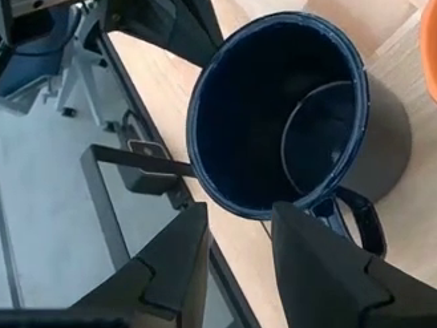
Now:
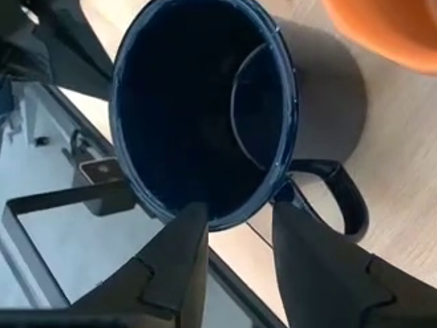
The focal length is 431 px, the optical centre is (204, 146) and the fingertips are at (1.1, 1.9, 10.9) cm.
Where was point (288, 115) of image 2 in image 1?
[351, 146]
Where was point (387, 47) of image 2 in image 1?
out of view
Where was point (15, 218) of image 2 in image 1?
[95, 162]
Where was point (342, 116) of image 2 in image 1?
[384, 164]
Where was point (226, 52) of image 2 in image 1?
[296, 77]
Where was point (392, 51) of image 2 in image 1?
out of view
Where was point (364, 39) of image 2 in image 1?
out of view
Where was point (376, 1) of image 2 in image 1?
out of view
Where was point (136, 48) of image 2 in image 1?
[238, 46]
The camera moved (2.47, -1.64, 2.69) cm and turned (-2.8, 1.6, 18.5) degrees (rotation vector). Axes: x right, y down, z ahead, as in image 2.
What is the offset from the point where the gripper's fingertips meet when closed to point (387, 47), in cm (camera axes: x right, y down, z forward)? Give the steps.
In image 1: out of view, so can't triangulate
Depth ≈ 11.8 cm
Right of the camera = (x - centre x) * depth / focal length = (387 - 204) * 11.8 / 431 = 5.0 cm
Down from the camera = (y - centre y) * depth / focal length = (47 - 146) * 11.8 / 431 = -2.7 cm
Offset = (right, down, depth) - fingertips = (5.0, -2.7, 11.8) - (1.1, 1.9, 10.9) = (3.9, -4.6, 0.9) cm
Is that point where the fingertips would close? no
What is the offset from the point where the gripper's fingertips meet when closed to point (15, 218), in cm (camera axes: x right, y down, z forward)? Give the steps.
In image 1: (95, 162)
Lens distortion: small
Corrected for the turn = (95, 162) rotated by (2.8, -1.6, -18.5) degrees = (90, 177)
Parallax in x = 90 - 15 = 75 px
Pixels from centre = 90 - 204 = -114 px
Depth = (focal length * move right - pixels from centre * move ahead) / parallax = (431 * 2.47 - (-114) * 2.69) / 75 = (1064.57 - (-306.66)) / 75 = 1371.23 / 75 = 18.3 cm
Right of the camera = (x - centre x) * depth / focal length = (15 - 204) * 18.3 / 431 = -8.0 cm
Down from the camera = (y - centre y) * depth / focal length = (218 - 146) * 18.3 / 431 = 3.1 cm
Offset = (right, down, depth) - fingertips = (-8.0, 3.1, 18.3) - (1.1, 1.9, 10.9) = (-9.1, 1.2, 7.4) cm
Is that point where the fingertips would close? no
